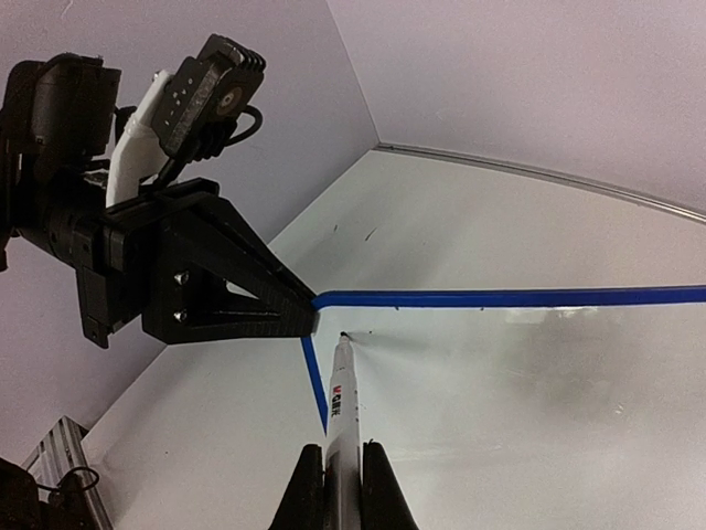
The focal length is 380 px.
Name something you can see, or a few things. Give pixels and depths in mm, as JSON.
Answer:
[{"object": "white marker", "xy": [343, 410], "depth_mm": 114}]

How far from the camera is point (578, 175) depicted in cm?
47.7

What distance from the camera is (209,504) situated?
0.32 meters

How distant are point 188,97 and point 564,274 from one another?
0.39 meters

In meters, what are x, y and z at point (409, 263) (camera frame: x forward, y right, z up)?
(0.464, 0.080, 0.005)

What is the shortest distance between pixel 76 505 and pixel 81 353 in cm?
21.0

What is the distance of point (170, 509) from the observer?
0.33 metres

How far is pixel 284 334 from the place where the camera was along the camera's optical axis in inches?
6.87

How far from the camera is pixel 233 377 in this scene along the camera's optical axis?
1.426 ft

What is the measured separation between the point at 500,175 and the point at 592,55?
22.6cm

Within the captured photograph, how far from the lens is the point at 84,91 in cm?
15.7

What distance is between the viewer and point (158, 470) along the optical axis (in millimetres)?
369

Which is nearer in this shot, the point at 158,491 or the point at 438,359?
the point at 438,359

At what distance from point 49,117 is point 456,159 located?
0.57 metres

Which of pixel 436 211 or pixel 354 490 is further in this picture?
pixel 436 211

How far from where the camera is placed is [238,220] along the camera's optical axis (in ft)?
0.58

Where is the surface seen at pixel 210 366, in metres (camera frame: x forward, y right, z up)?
(0.459, -0.173, -0.127)

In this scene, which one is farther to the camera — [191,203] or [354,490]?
[191,203]
